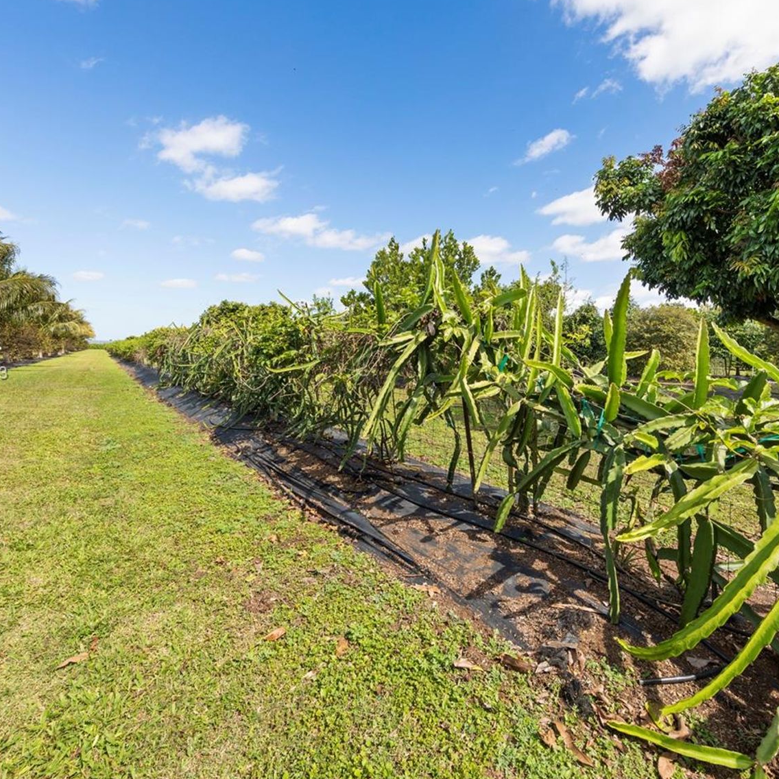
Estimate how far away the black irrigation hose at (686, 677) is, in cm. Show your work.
Opposite edges: (641, 685), (722, 670)
Actual size ≈ 29.8 cm
Size in pixels = sqrt((722 - 641)^2 + (685 - 670)^2) = 82 px
Focal length ≈ 420 px
Distance from the camera = focal length * actual size / size in pixels = 420 * 29.8 / 82 = 152.6 cm
